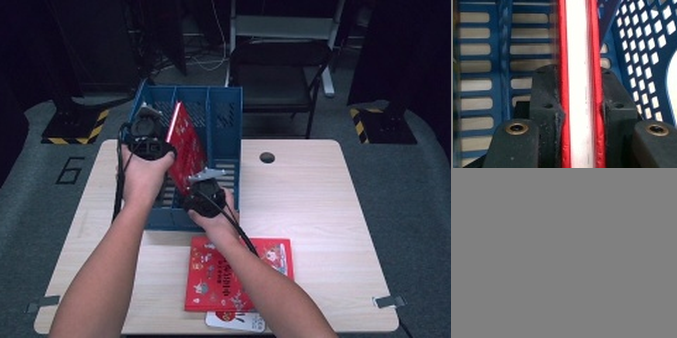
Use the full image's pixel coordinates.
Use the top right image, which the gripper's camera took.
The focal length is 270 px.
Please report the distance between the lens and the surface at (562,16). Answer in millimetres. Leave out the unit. 93
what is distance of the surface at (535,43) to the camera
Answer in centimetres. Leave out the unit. 36.3
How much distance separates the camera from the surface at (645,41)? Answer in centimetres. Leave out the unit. 31.7
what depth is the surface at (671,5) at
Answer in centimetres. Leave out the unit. 27.2
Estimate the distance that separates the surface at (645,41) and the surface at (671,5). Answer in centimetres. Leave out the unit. 5.5
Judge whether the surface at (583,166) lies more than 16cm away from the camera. nope
